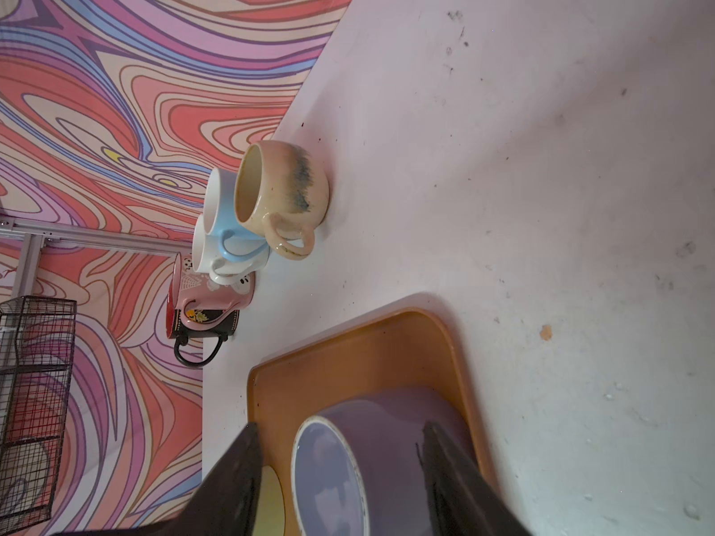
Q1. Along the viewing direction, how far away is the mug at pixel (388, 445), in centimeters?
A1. around 16 centimeters

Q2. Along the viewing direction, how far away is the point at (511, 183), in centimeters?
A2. around 19 centimeters

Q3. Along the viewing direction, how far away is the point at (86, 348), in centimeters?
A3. around 67 centimeters

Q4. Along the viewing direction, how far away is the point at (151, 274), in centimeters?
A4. around 81 centimeters

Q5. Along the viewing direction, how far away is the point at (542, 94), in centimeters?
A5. around 18 centimeters

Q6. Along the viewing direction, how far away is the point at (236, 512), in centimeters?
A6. around 7 centimeters

